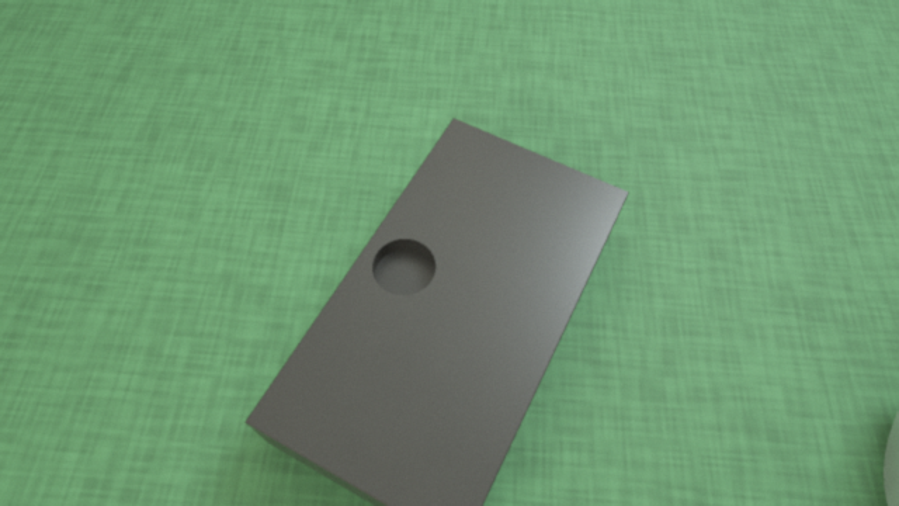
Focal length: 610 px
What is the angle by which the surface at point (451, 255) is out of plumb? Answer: 90°
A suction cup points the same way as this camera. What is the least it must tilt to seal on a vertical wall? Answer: 61°
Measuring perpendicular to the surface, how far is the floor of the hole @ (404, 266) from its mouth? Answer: 0.3 in
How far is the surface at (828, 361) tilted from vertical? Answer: 90°
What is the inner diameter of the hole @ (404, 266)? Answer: 1.0 in
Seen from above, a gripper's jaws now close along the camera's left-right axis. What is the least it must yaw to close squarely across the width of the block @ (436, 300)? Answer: 25°
